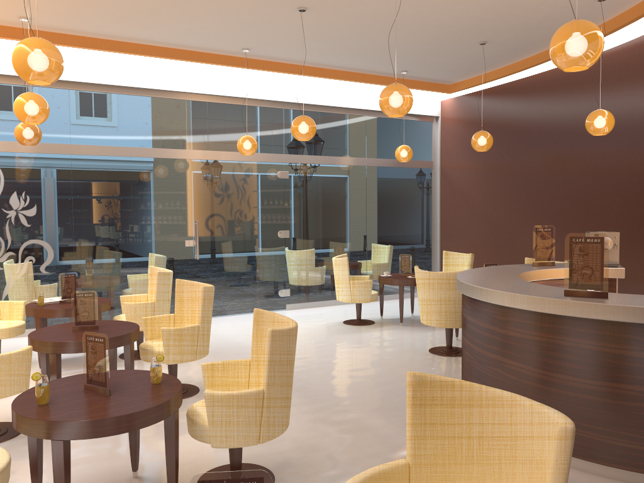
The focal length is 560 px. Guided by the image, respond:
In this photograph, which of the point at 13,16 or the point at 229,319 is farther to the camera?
the point at 229,319

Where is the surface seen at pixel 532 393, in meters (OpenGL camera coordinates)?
(1.42, -1.02, -3.75)

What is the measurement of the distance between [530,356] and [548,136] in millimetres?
5736

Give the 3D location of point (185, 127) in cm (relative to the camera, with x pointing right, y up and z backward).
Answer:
(-210, 174, -855)

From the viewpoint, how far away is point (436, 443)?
2200 millimetres

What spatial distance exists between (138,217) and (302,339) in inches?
122

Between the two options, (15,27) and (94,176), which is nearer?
(15,27)

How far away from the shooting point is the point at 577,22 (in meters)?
3.21

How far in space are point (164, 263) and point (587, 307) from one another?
6.47 metres

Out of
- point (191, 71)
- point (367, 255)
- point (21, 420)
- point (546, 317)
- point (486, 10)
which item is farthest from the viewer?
point (367, 255)

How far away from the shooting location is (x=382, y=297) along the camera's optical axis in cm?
864

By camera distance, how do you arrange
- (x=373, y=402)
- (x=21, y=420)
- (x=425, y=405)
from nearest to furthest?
(x=425, y=405) < (x=21, y=420) < (x=373, y=402)

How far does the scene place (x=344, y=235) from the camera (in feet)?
32.8

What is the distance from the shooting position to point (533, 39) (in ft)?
25.0

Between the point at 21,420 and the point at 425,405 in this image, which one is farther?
the point at 21,420

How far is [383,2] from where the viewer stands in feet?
20.4

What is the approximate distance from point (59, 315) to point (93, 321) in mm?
1324

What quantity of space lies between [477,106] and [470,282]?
638cm

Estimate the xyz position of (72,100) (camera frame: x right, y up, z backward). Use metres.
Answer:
(-3.48, 1.96, -7.78)

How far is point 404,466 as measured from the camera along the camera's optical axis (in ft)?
7.17

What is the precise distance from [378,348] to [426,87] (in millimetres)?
5389

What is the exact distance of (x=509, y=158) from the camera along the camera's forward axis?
9.32m

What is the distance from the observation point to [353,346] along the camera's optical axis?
6890mm
